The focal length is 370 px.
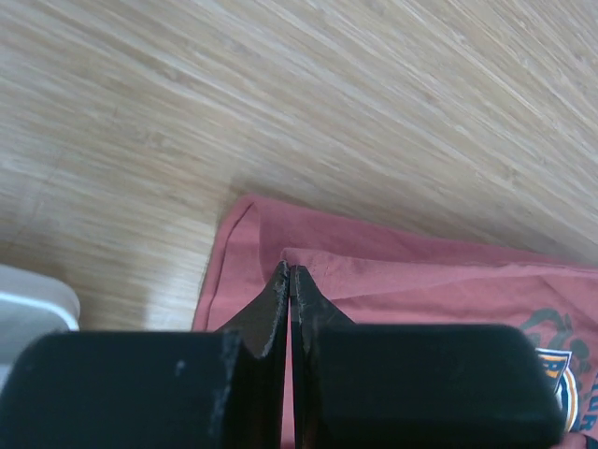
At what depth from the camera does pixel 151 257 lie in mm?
199

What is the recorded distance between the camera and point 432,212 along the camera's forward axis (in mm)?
268

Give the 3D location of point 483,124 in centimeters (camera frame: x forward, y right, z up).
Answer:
(27.0, 13.6, 7.5)

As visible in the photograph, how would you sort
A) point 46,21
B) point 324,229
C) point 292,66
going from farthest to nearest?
1. point 324,229
2. point 292,66
3. point 46,21

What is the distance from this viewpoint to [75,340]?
0.108ft

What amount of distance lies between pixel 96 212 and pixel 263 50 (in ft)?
0.402

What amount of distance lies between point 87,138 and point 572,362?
0.486m

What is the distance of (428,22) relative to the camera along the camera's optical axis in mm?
234

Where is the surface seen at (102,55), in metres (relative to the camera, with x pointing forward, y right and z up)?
(0.172, -0.093, 0.081)

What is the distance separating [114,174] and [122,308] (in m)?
0.072

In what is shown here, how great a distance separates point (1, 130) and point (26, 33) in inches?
1.74

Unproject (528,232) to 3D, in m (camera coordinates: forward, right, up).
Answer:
(0.314, 0.198, -0.005)

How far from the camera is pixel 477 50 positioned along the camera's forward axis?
254 millimetres

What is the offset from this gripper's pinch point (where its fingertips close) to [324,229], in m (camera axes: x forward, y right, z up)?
(0.085, 0.019, 0.016)

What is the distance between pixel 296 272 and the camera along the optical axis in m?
0.133

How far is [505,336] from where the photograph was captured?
0.034 m

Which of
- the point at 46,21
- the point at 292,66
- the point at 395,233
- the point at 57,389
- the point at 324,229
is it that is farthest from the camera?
the point at 395,233

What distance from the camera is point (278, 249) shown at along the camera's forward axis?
8.87 inches

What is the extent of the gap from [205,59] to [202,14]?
0.021m

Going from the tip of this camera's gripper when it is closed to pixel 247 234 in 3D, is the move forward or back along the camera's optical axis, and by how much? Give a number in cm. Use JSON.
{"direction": "forward", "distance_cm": 6.7}

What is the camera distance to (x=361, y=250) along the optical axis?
0.249 metres

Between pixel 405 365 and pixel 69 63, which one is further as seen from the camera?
pixel 69 63

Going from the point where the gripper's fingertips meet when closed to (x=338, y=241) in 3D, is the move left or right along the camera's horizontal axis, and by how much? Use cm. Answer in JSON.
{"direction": "right", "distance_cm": 2.9}

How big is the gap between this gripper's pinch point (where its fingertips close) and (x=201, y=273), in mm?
83

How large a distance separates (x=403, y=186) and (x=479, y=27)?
0.400 feet

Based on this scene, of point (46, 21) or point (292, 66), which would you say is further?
point (292, 66)

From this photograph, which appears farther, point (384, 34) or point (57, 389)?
point (384, 34)
